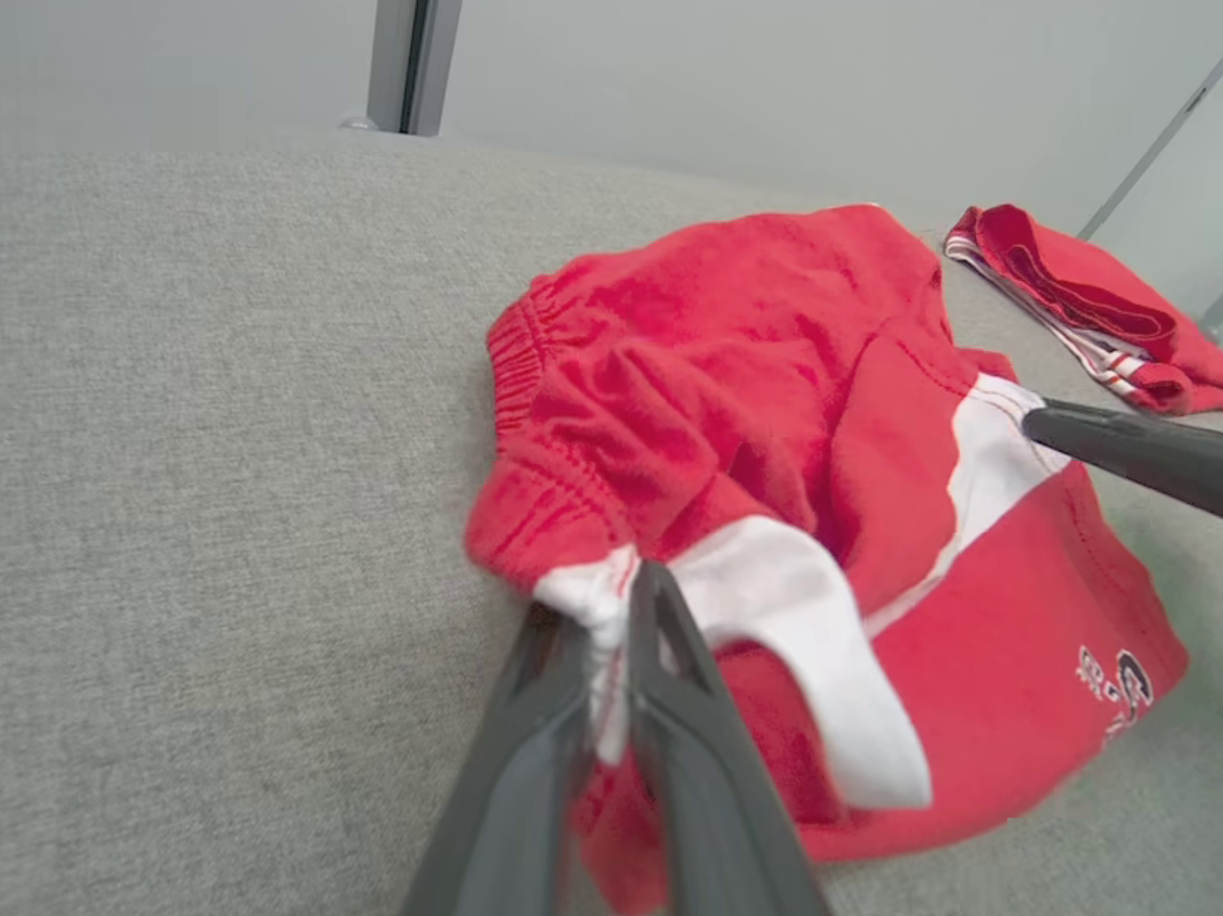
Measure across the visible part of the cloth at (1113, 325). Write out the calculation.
Physical span ≈ 20.1 cm
Opposite edges: (970, 208), (1215, 409)
Span in pixels = sqrt((1215 - 970)^2 + (409 - 208)^2) = 317 px
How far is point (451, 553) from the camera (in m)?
0.179
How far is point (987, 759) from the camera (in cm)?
17.0
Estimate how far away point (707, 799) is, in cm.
6.7
